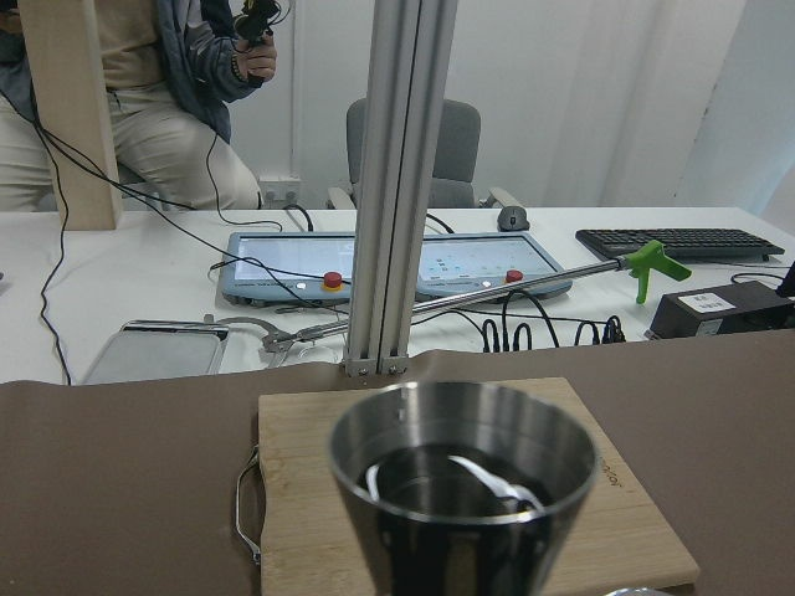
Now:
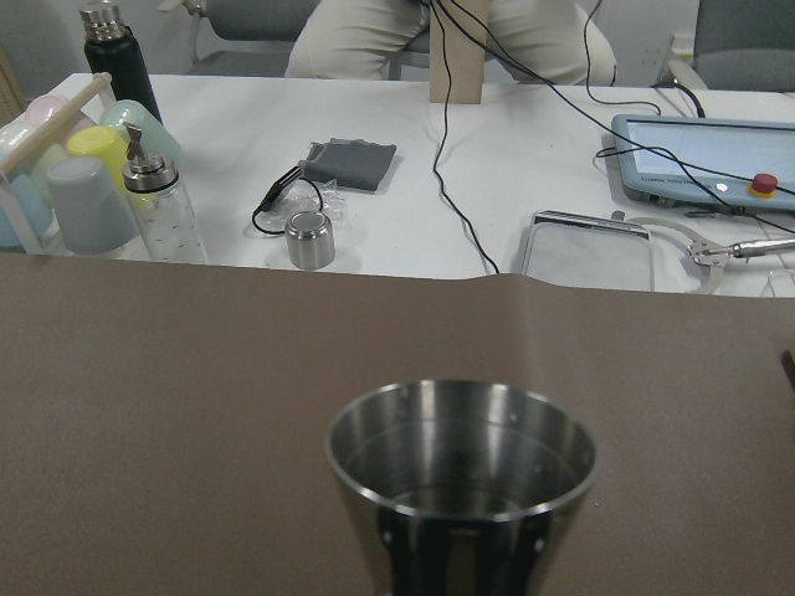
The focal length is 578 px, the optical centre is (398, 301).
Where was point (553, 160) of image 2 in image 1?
[169, 275]
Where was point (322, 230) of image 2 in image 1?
out of view
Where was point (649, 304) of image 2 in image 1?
[153, 390]
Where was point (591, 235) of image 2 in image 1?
[168, 337]
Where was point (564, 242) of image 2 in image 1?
[137, 347]
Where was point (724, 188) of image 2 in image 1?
[303, 286]
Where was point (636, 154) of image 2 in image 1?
[235, 265]
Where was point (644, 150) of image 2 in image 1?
[240, 261]
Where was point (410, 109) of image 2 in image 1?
[37, 238]
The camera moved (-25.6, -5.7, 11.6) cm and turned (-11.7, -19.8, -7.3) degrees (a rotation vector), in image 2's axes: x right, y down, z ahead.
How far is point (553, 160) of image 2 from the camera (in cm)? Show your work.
Match in image 1: (169, 275)
Lens distortion: small
Without the rotation = (169, 275) rotated by (11.7, 19.8, 7.3) degrees = (388, 143)
Disparity in x = 388 − 553 = -165 px
Pixels from centre = 388 − 398 = -10 px
Depth = (focal length × move right − pixels from centre × move ahead) ÷ disparity = (578 × (-25.6) − (-10) × 11.6) ÷ (-165) = (-14796.8 − (-116)) ÷ (-165) = -14680.8 ÷ (-165) = 89.0 cm
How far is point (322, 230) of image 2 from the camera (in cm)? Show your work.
Match in image 1: out of view, so can't triangulate
Depth ≈ 68.6 cm
